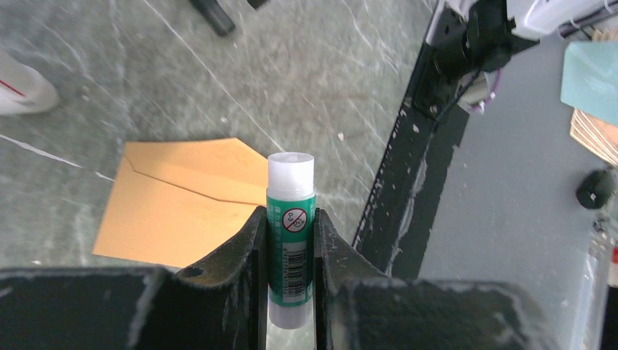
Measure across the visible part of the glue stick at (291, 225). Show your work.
True size ≈ 7.4 cm
Opposite edges: (291, 152), (291, 329)
Apparent size = 329 - 152 = 177 px
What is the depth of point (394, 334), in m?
0.031
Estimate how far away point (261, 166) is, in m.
0.372
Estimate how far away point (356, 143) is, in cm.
45.1
